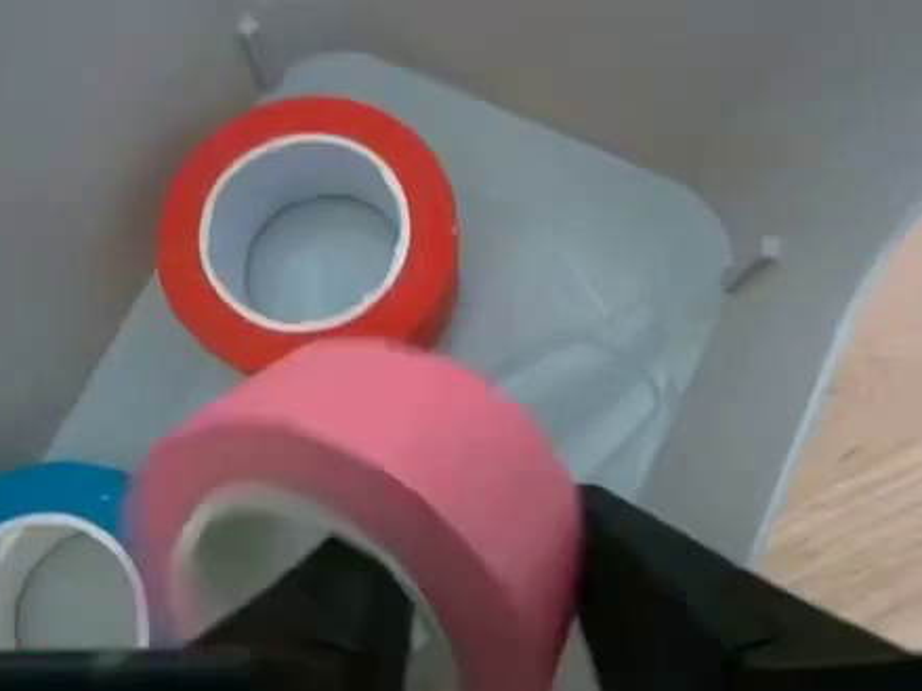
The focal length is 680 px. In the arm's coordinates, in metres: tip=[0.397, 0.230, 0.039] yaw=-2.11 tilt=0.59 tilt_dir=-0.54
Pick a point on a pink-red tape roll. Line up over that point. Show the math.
Pink-red tape roll: pixel (379, 505)
Spot straight below the gripper: (486, 504)
Offset right in the picture ≈ -0.015 m
Offset up in the picture ≈ -0.003 m
Picture right, in the arm's axes = (cos(yaw), sin(yaw)) = (cos(-2.11), sin(-2.11)) = (-0.513, -0.858)
Picture up, in the arm's axes = (-sin(yaw), cos(yaw)) = (0.858, -0.513)
Move = offset right · picture right + offset up · picture up = -0.015 · (-0.513, -0.858) + (-0.003) · (0.858, -0.513) = (0.005, 0.014) m
Goal = tip + move = (0.397, 0.230) + (0.005, 0.014) = (0.402, 0.244) m
Distance to move = √(0.005² + 0.014²) = 0.015 m
Lined up before the move (within 0.02 m)? 0.015 < 0.02, so yes
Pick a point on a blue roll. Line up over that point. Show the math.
Blue roll: pixel (1, 568)
Spot straight below the gripper: (486, 504)
Offset right in the picture ≈ -0.096 m
Offset up in the picture ≈ -0.011 m
Picture right, in the arm's axes = (cos(yaw), sin(yaw)) = (cos(-2.11), sin(-2.11)) = (-0.513, -0.858)
Picture up, in the arm's axes = (-sin(yaw), cos(yaw)) = (0.858, -0.513)
Move = offset right · picture right + offset up · picture up = -0.096 · (-0.513, -0.858) + (-0.011) · (0.858, -0.513) = (0.040, 0.088) m
Goal = tip + move = (0.397, 0.230) + (0.040, 0.088) = (0.437, 0.318) m
Distance to move = √(0.040² + 0.088²) = 0.097 m
Lined up before the move (within 0.02 m)? 0.097 ≥ 0.02, so no
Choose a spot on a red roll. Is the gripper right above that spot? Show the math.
Red roll: pixel (309, 219)
Spot straight below the gripper: (486, 504)
Offset right in the picture ≈ -0.036 m
Offset up in the picture ≈ 0.066 m
Picture right, in the arm's axes = (cos(yaw), sin(yaw)) = (cos(-2.11), sin(-2.11)) = (-0.513, -0.858)
Picture up, in the arm's axes = (-sin(yaw), cos(yaw)) = (0.858, -0.513)
Move = offset right · picture right + offset up · picture up = -0.036 · (-0.513, -0.858) + 0.066 · (0.858, -0.513) = (0.075, -0.003) m
Goal = tip + move = (0.397, 0.230) + (0.075, -0.003) = (0.472, 0.227) m
Distance to move = √(0.075² + (-0.003)²) = 0.075 m
Lined up (within 0.02 m)? 0.075 ≥ 0.02, so no
